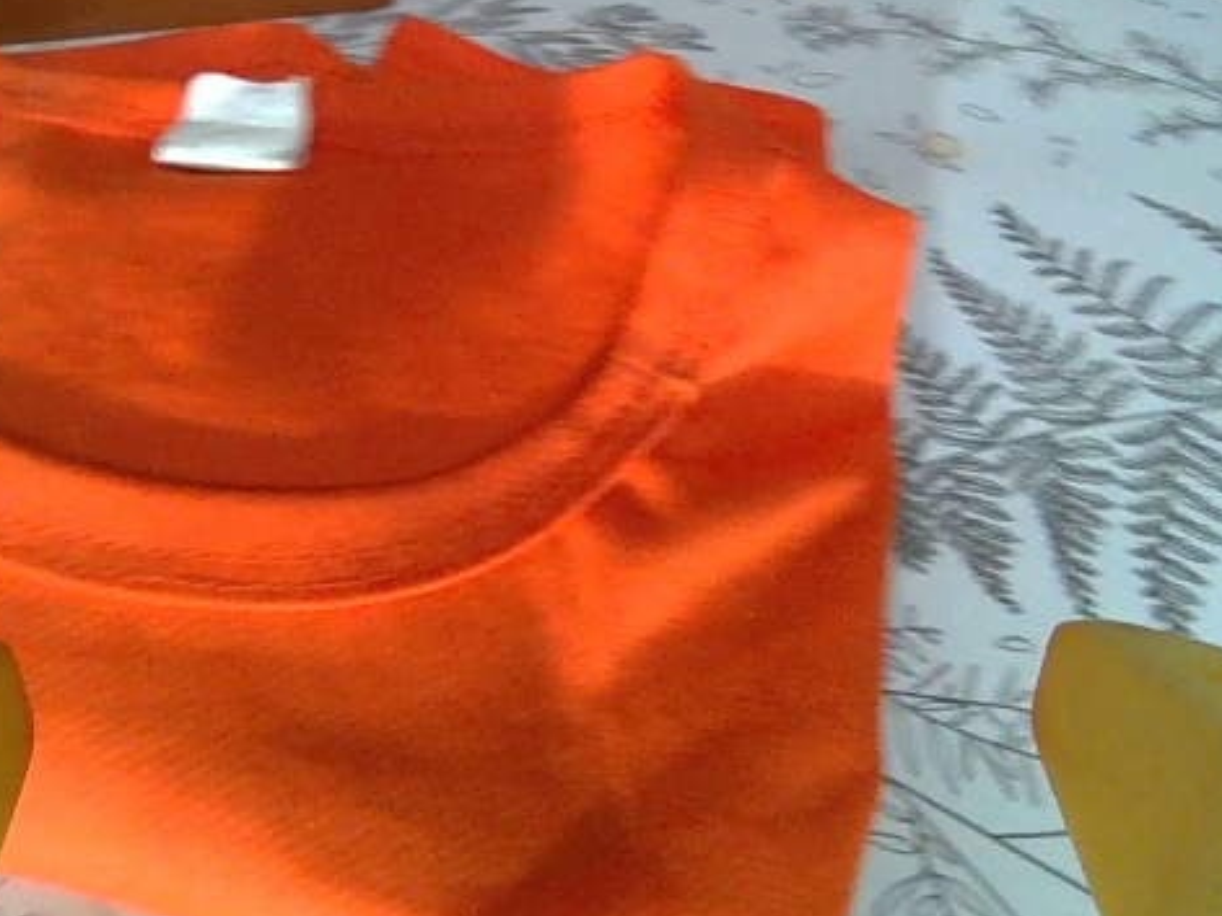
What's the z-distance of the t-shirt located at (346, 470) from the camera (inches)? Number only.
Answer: 5
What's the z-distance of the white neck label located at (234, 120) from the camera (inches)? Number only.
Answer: 7
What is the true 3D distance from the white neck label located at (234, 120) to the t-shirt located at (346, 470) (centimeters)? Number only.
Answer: 7
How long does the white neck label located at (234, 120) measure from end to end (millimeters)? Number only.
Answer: 24
